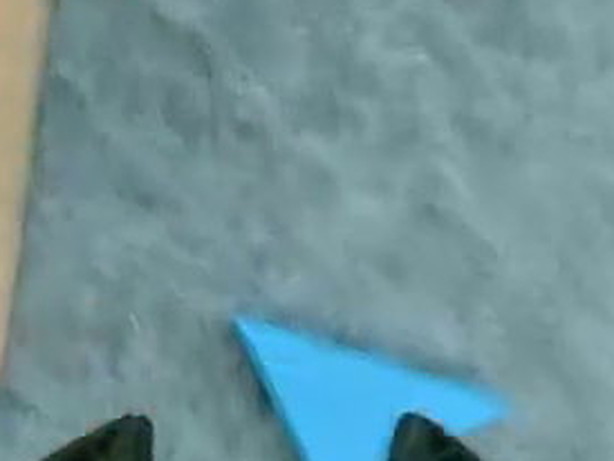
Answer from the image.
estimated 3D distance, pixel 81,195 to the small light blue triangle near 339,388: 5.3 centimetres.
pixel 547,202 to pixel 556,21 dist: 2.9 centimetres.
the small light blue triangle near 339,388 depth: 16.4 centimetres.
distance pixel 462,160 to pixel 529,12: 2.6 centimetres.
